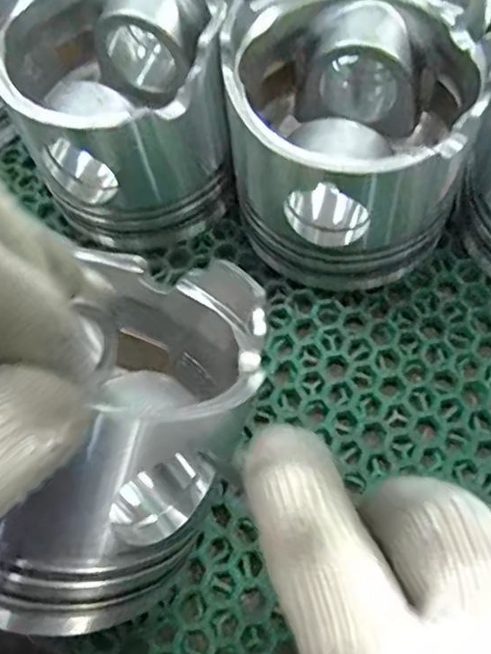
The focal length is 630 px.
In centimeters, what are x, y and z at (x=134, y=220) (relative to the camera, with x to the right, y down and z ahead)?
(-4.8, -4.6, 27.0)

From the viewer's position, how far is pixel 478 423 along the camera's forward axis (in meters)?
0.239

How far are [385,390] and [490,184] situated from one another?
9.0 centimetres

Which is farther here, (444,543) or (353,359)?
(353,359)

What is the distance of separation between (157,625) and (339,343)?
0.127 metres

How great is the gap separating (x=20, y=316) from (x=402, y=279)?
7.25 inches

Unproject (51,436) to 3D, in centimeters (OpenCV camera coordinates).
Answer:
(-3.8, 2.1, 12.1)

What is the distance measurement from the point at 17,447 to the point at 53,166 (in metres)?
0.151

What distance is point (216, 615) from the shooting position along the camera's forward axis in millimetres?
215

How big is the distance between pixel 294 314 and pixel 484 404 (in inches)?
3.29

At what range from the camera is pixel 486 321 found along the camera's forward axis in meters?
0.257

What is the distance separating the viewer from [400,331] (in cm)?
25.8

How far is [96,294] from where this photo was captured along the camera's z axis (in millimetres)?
210

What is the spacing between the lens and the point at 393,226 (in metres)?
0.244

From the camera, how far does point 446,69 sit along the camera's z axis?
0.816 feet

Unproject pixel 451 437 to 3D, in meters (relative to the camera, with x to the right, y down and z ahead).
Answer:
(0.079, 0.042, 0.237)

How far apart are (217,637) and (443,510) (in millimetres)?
120

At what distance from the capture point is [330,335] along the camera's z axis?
0.259m

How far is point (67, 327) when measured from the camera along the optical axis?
0.426ft

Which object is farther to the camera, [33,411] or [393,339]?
[393,339]

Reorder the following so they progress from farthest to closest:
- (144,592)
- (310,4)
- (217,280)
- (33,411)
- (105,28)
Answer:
(105,28) > (310,4) > (217,280) > (144,592) > (33,411)

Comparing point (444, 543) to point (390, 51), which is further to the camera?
point (390, 51)

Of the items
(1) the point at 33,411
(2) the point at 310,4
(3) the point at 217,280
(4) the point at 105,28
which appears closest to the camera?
(1) the point at 33,411
